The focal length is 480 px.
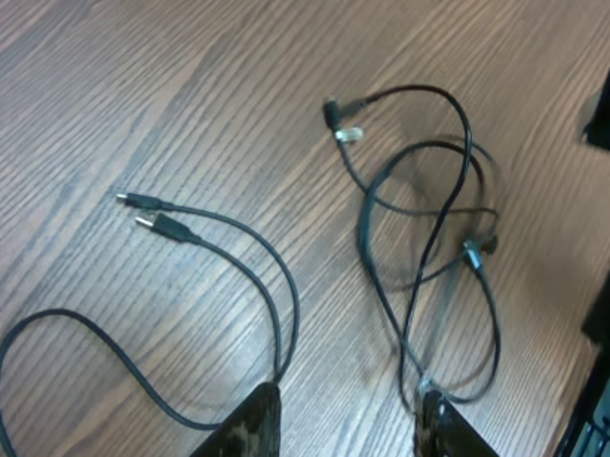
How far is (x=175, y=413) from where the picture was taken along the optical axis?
35.6 cm

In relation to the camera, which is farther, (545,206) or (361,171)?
(545,206)

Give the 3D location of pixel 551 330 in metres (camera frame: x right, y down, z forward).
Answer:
(0.253, 0.104, 0.468)

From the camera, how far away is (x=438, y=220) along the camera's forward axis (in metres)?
0.451

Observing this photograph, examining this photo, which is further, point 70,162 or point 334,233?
point 334,233

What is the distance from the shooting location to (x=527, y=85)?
20.15 inches

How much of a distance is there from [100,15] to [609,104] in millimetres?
372

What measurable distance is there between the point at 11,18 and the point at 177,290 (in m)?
0.235

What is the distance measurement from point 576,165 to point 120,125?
463mm

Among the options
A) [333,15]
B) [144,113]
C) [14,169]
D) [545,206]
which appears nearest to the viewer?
[14,169]

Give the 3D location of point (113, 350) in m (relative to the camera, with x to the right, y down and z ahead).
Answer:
(-0.137, 0.089, 0.361)

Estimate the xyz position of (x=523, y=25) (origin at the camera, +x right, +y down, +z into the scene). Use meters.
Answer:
(0.247, -0.229, 0.525)

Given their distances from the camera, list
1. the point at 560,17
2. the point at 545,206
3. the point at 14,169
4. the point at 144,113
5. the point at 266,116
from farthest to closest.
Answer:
the point at 560,17, the point at 545,206, the point at 266,116, the point at 144,113, the point at 14,169

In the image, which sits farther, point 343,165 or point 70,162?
point 343,165

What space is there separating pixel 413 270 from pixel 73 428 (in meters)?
0.292

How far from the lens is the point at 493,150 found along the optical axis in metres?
0.484

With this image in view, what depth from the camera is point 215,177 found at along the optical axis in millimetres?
403

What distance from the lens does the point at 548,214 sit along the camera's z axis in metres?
0.491

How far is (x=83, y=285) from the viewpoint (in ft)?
1.191

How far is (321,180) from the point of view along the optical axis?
427mm

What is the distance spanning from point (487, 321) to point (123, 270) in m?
0.324

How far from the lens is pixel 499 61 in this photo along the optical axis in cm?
50.6

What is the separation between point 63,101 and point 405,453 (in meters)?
0.394
